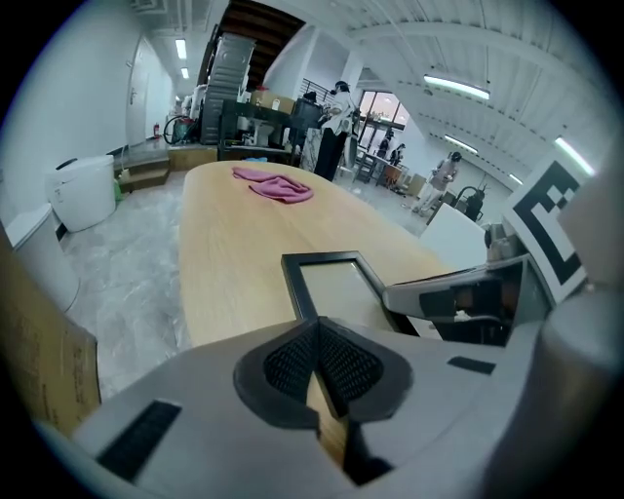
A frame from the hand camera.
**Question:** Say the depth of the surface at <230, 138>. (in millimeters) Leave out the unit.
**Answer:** 1732

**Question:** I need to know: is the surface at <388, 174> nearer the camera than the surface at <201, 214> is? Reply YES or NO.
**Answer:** NO

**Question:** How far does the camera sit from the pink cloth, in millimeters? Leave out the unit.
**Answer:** 316

